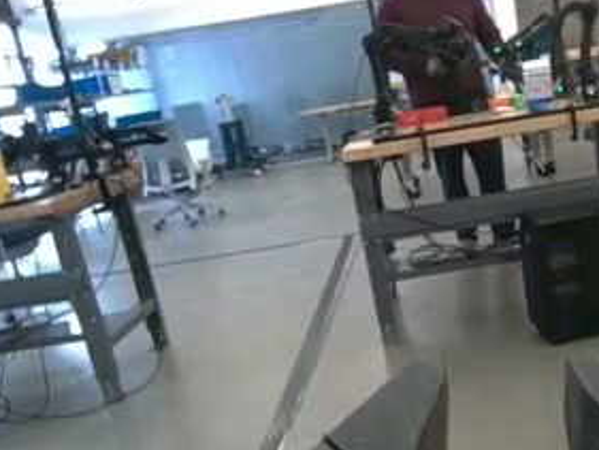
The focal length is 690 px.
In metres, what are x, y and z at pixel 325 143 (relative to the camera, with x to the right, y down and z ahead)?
(0.201, -0.577, 5.053)

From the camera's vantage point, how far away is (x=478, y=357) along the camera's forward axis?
7.672 feet

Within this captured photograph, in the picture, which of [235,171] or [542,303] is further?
[235,171]

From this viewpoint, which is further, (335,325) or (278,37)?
(278,37)

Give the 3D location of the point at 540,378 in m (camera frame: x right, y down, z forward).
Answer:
(0.763, 0.489, 2.084)

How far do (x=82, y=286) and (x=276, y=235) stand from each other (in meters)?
1.724

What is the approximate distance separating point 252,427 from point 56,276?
40.22 inches

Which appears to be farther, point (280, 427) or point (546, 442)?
point (280, 427)

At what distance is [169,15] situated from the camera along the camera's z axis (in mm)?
4891

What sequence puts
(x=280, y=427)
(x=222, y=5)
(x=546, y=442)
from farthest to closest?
1. (x=222, y=5)
2. (x=280, y=427)
3. (x=546, y=442)

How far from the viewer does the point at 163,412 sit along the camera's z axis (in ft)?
8.603

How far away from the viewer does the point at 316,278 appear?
3.650m

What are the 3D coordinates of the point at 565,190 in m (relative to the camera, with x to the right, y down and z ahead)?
(0.969, -0.129, 2.404)

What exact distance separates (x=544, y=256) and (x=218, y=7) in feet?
10.732

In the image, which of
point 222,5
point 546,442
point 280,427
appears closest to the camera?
point 546,442

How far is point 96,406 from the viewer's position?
2811mm

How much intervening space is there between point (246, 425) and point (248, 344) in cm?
68.8

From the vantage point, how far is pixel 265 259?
13.769 ft

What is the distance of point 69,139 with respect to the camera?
331.6cm

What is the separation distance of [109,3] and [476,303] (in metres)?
3.364

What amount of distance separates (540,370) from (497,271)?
1.008 meters

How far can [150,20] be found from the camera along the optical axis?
16.113ft

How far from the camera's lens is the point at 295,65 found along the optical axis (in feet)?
16.324
